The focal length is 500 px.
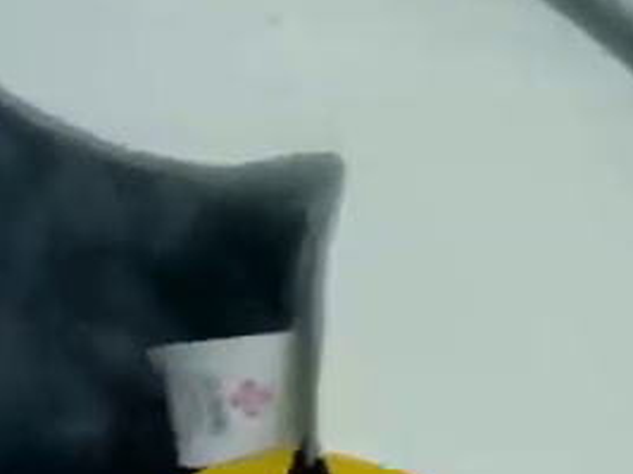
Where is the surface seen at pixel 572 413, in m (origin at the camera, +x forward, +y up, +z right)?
(0.253, -0.102, 0.149)

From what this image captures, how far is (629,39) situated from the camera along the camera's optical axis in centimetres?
190.9

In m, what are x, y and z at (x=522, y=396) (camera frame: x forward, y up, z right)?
(0.247, -0.086, 0.111)

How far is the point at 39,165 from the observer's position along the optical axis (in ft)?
0.701

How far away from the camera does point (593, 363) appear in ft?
0.929

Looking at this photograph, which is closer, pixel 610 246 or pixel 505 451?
pixel 505 451

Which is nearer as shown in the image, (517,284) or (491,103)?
(517,284)

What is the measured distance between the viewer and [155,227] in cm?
22.1

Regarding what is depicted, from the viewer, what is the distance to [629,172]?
18.41 inches

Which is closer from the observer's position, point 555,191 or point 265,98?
point 265,98

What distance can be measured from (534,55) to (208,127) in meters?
0.450

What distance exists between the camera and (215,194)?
0.807 ft

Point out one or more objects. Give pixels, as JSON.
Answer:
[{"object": "white care label", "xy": [224, 398]}]

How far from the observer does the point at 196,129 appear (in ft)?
0.879

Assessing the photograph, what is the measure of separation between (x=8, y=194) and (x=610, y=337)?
1.216 feet

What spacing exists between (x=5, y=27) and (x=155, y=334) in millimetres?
230

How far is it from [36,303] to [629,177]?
536 millimetres

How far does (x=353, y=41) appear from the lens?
388 mm
